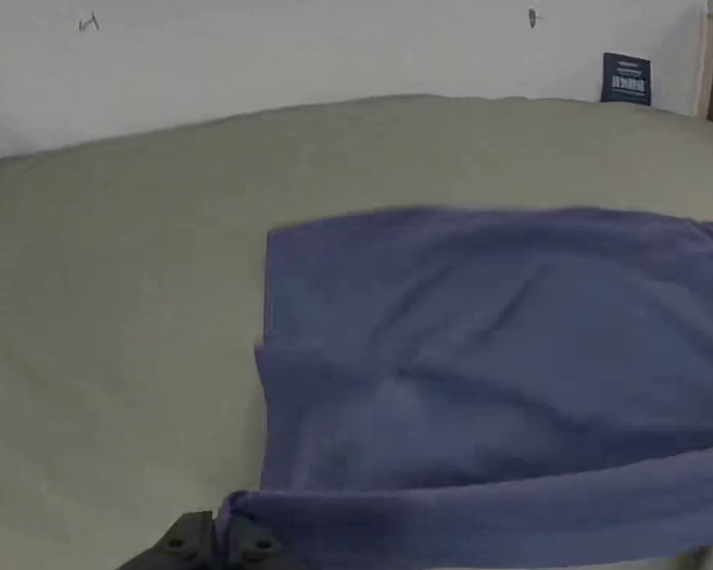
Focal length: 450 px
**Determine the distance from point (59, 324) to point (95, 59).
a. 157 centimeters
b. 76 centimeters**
b.

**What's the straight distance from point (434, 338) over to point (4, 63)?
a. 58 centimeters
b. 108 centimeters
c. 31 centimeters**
b.

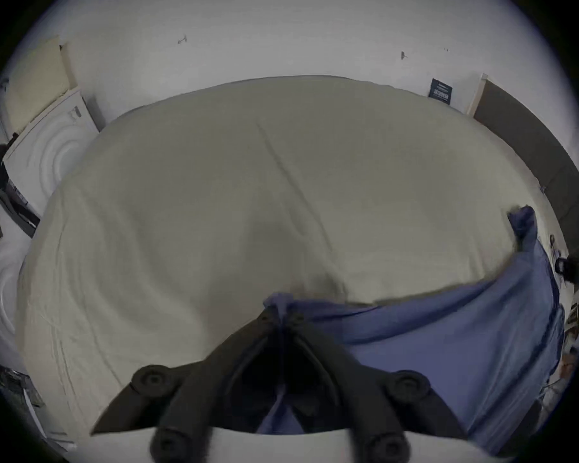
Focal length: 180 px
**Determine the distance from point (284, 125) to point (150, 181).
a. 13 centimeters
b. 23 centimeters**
b.

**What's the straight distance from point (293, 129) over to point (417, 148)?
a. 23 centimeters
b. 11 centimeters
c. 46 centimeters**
a.

